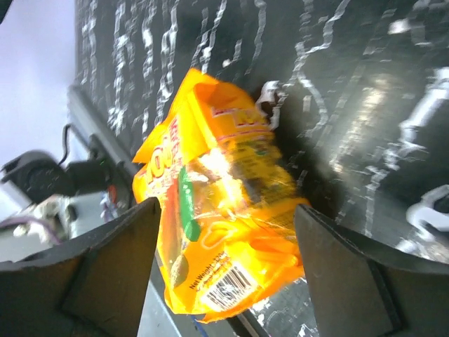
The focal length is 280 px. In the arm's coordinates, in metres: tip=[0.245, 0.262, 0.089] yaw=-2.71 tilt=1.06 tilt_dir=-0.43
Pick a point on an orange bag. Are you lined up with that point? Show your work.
Orange bag: at (228, 250)
Going straight down, the gripper lands at: (265, 197)
Error right in the picture ≈ -0.018 m
Error up in the picture ≈ -0.037 m
Picture right, in the arm's axes = (cos(yaw), sin(yaw)) = (cos(-2.71), sin(-2.71)) = (-0.908, -0.418)
Picture up, in the arm's axes = (-sin(yaw), cos(yaw)) = (0.418, -0.908)
Move = error right × picture right + error up × picture up = -0.018 × (-0.908, -0.418) + (-0.037) × (0.418, -0.908) = (0.001, 0.041) m
Goal = tip + move = (0.245, 0.262) + (0.001, 0.041) = (0.246, 0.303) m
Length of the move = √(0.001² + 0.041²) = 0.041 m
Lined up (within 0.02 m)? 0.041 ≥ 0.02, so no
